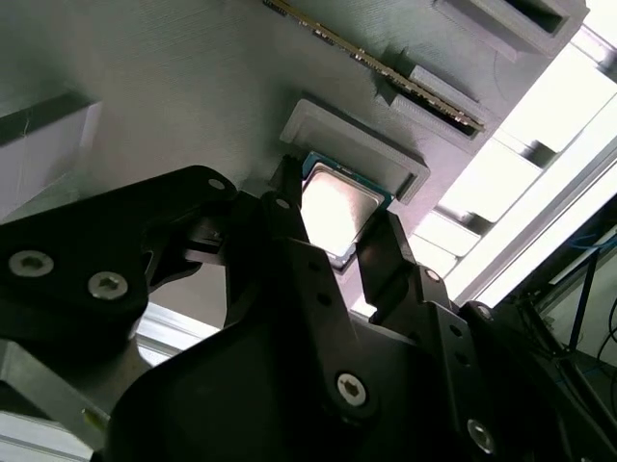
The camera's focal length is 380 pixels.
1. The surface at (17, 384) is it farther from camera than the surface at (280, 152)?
no
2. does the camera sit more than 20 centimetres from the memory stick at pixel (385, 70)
no
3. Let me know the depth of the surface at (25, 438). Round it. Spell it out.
twenty-eight centimetres
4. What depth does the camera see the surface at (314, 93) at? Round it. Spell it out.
fourteen centimetres
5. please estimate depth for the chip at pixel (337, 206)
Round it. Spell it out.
fifteen centimetres
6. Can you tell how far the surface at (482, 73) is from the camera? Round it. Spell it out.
fourteen centimetres
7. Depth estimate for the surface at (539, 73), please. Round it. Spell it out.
fourteen centimetres
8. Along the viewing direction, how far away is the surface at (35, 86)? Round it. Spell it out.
fifteen centimetres
